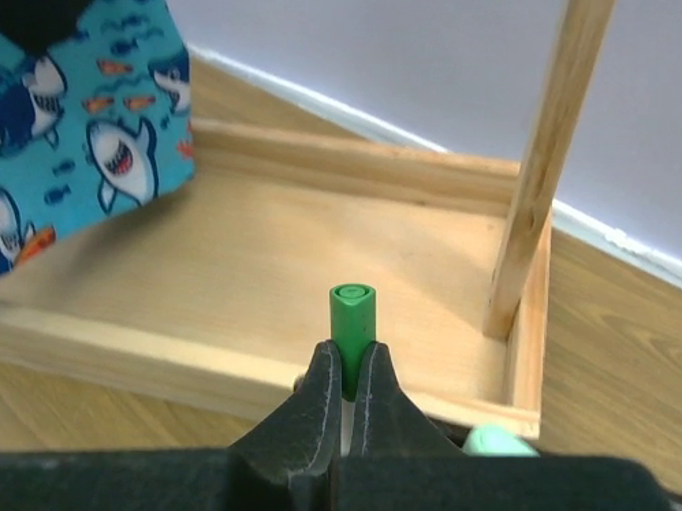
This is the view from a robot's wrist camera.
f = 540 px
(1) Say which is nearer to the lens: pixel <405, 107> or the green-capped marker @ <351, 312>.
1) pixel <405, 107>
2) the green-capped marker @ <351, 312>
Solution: 2
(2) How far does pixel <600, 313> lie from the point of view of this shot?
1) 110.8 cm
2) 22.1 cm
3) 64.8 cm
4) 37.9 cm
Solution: 4
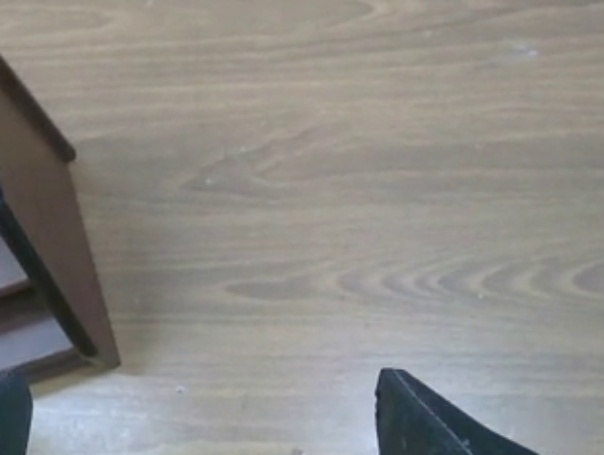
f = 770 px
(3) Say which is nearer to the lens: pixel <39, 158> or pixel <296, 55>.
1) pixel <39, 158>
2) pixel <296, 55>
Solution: 1
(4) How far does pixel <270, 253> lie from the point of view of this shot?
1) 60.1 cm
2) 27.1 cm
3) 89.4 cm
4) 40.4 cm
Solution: 4
